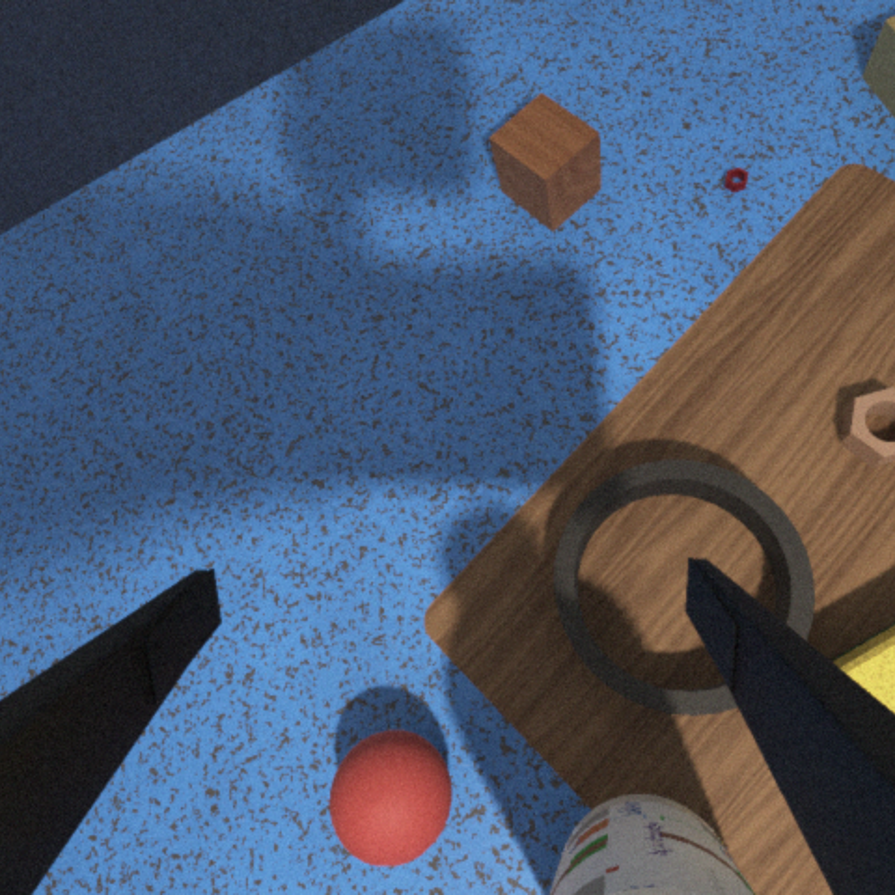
Question: Please check if the fingers are aligned to the roll of tape near (711, 491) within 5 centimetres.
[A] No
[B] Yes
Answer: A

Question: Figure out the distance from the fingertips to the ball.
[A] 23.1 centimetres
[B] 11.6 centimetres
Answer: B

Question: how much left or right till im lined up with the nut near (737, 174)
[A] 12.5 centimetres to the right
[B] 12.5 centimetres to the left
Answer: A

Question: Let me know if the spot at (282, 884) or the spot at (735, 713) is nearer to the fingertips.
[A] the spot at (282, 884)
[B] the spot at (735, 713)
Answer: B

Question: In tool terms, how much left/right and up/down until the tool tip points at the block near (547, 161)?
[A] 3.3 centimetres to the left; 11.3 centimetres down
[B] 3.3 centimetres to the right; 11.3 centimetres down
[C] 3.3 centimetres to the left; 11.3 centimetres up
[D] 3.3 centimetres to the right; 11.3 centimetres up
Answer: D

Question: Compute the depth of the nut near (737, 174) in camera coordinates.
[A] 57.1 centimetres
[B] 31.4 centimetres
Answer: B

